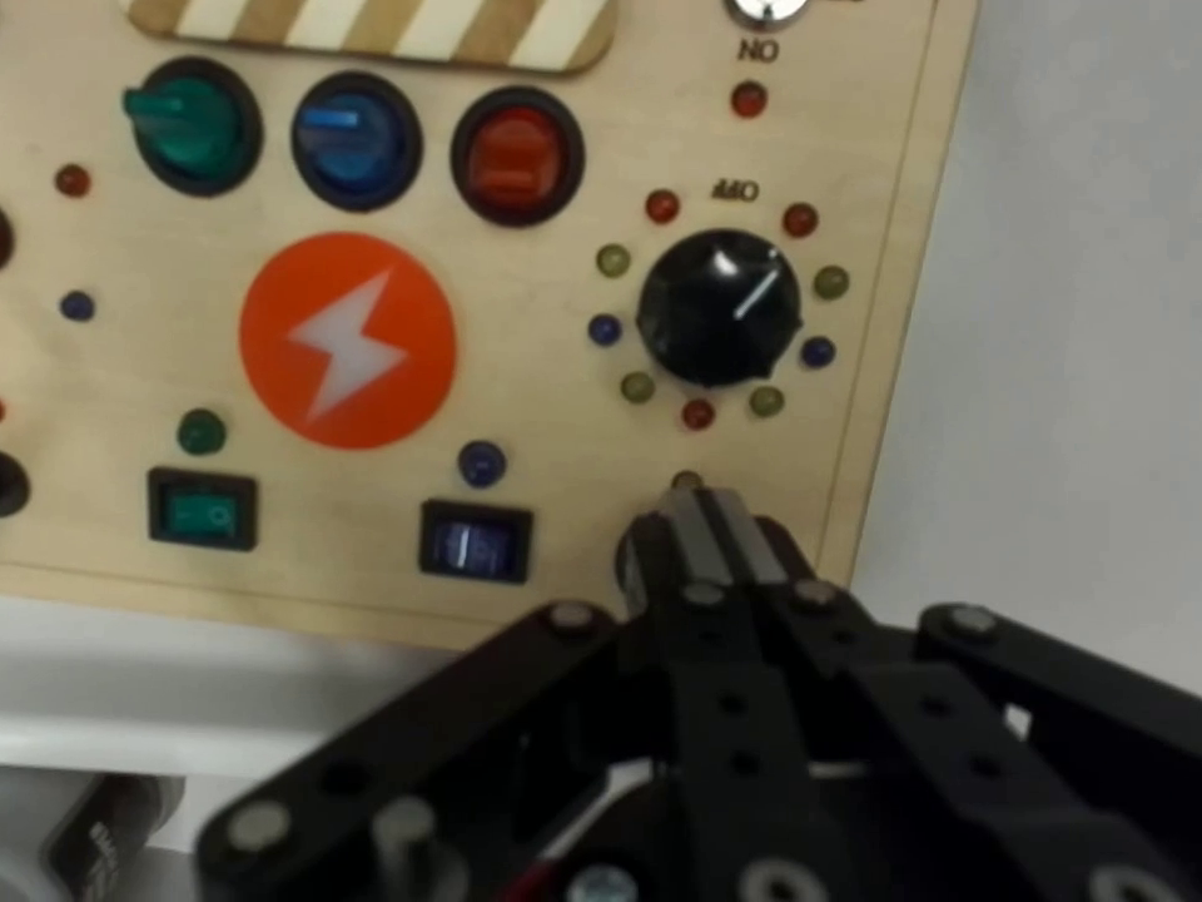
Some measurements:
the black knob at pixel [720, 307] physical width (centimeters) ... 2.6
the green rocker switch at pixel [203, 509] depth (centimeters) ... 17.7
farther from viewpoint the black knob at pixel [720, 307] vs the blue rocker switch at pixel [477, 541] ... blue rocker switch
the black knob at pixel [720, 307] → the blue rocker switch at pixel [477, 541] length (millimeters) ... 63
